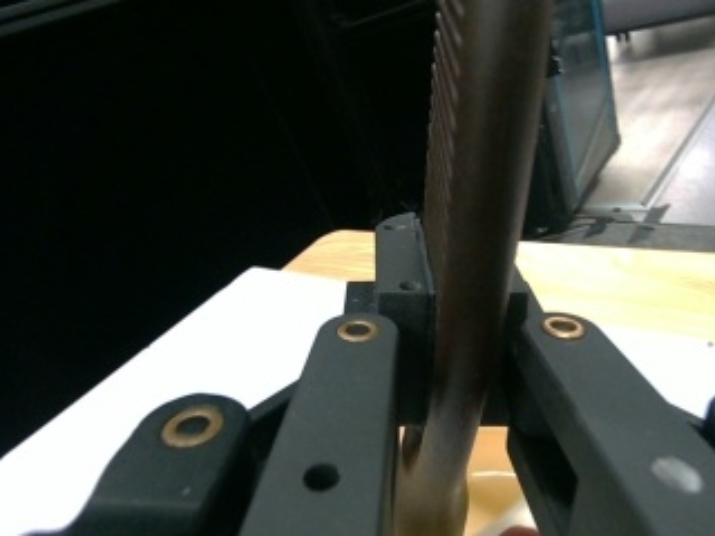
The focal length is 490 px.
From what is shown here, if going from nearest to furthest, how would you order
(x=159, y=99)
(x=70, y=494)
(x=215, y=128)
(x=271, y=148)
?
(x=70, y=494), (x=159, y=99), (x=215, y=128), (x=271, y=148)

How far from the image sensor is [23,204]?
3.005 feet

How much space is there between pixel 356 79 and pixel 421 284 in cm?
123.8

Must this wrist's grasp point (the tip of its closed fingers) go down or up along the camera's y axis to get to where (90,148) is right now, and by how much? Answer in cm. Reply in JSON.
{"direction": "up", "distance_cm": 23.6}

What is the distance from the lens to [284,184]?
127.1 cm

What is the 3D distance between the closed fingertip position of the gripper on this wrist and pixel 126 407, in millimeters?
334

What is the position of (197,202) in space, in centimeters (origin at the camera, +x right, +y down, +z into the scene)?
(-35.7, -14.9, 112.6)

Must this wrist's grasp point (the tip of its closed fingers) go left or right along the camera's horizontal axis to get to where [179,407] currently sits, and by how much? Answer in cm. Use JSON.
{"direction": "left", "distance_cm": 4.1}

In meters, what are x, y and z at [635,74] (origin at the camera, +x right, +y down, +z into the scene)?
(1.585, -1.103, 2.627)

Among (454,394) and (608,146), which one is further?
(608,146)

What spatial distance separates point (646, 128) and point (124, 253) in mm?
2092

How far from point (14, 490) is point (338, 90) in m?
1.071

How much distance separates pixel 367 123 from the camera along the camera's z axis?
1.269 metres

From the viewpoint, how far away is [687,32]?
293.5cm

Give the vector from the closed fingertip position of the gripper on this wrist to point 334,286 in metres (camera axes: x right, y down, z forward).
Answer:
(-0.036, 0.009, 0.292)

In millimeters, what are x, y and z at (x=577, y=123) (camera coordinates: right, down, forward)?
(705, -461, 1496)

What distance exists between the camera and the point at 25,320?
0.944 m

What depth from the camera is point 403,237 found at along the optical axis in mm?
113

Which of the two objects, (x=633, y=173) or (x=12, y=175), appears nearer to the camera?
(x=12, y=175)

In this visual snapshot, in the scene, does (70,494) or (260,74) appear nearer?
(70,494)

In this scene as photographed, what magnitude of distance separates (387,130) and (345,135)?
11.7 cm

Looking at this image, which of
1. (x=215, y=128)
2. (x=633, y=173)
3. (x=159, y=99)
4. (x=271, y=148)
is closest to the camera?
(x=159, y=99)

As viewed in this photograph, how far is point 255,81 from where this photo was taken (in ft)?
3.881

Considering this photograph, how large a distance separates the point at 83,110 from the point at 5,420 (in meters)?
0.595

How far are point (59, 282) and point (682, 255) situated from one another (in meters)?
1.027

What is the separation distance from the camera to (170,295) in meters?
1.113

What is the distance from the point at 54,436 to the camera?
0.376 metres
